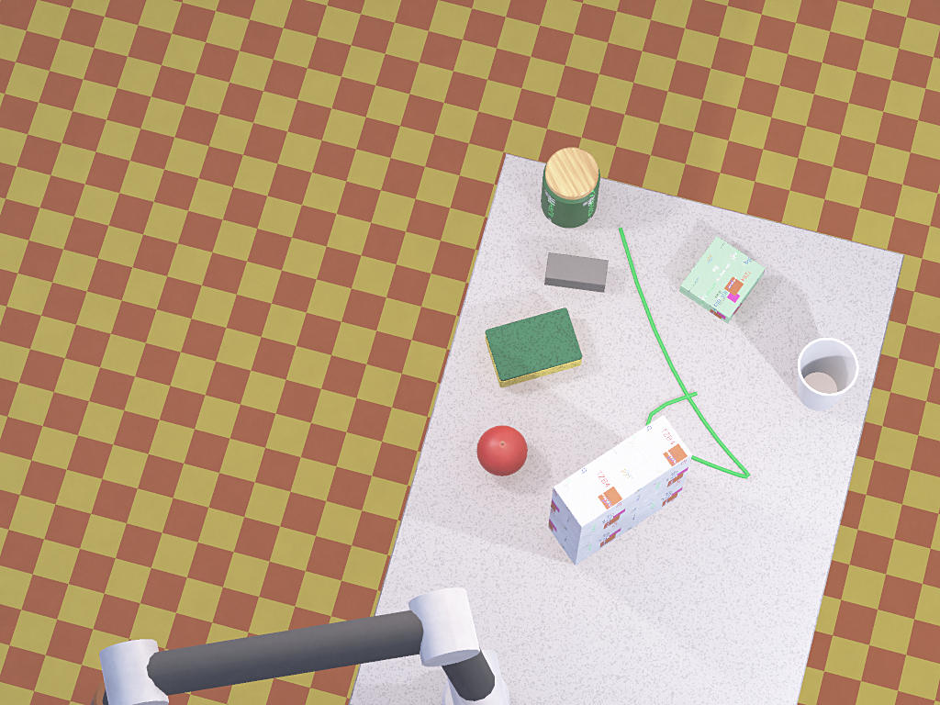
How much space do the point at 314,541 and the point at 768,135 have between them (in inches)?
38.61

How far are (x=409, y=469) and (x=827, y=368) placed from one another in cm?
89.2

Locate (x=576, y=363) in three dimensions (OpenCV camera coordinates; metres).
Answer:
(0.139, 0.015, 3.793)

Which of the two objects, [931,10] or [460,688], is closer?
[460,688]

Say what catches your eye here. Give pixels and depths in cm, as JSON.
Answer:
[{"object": "sponge", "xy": [533, 347], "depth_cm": 377.9}]

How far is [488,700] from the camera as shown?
3.516m

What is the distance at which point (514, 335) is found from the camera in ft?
12.415

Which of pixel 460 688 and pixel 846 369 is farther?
pixel 846 369

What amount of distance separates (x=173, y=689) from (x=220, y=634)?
1188mm

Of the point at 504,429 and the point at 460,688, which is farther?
the point at 504,429

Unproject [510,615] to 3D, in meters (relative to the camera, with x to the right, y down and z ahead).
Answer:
(0.052, 0.337, 3.707)

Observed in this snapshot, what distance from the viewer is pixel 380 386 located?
4502 millimetres

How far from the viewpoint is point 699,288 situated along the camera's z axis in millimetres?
3814

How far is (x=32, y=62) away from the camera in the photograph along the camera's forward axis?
15.302 ft

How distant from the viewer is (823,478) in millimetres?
3764

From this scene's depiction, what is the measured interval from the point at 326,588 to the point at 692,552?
847 millimetres

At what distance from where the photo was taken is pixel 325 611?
4393 mm

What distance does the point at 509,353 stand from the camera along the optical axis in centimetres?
377.6
